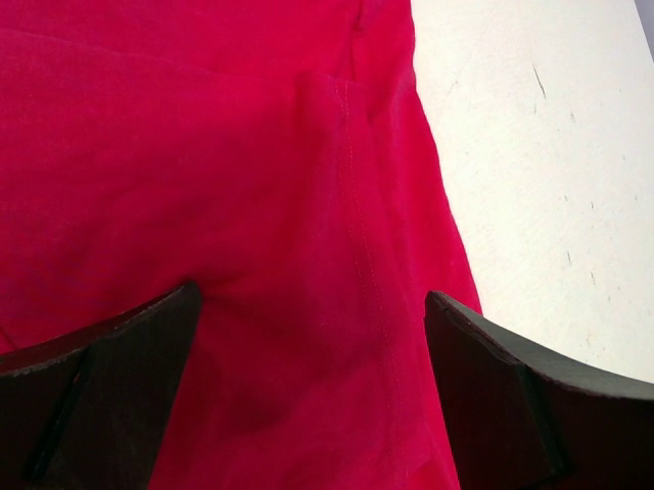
The point at 470,134 appears at a camera distance of two hundred forty-seven millimetres.
The depth at the point at 244,275 is one hundred fifty-three millimetres.
The camera is separated from the point at 419,142 by two hundred six millimetres.
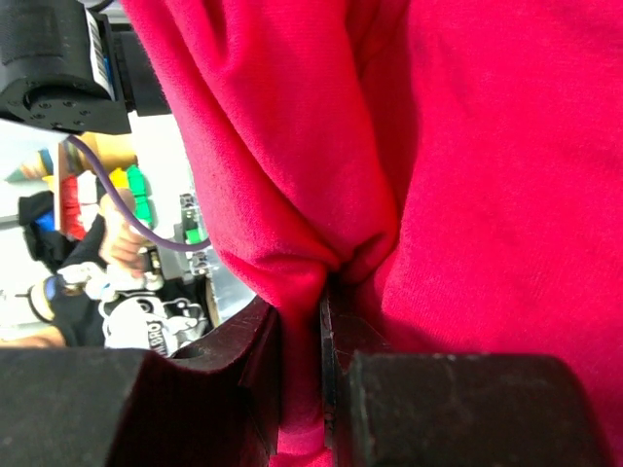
The point at 238,265 appears at a camera distance of one hundred seven millimetres.
The depth at the point at 360,254 is one hundred ten millimetres.
The camera is separated from the point at 390,237 by one hundred six millimetres.
